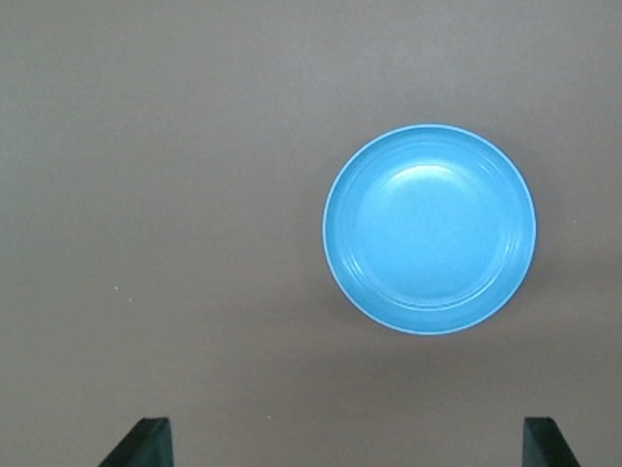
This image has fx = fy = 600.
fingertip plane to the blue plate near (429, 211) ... 40.9 cm.
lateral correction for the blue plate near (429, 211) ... Right.
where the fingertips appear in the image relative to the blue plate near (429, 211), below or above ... Below.
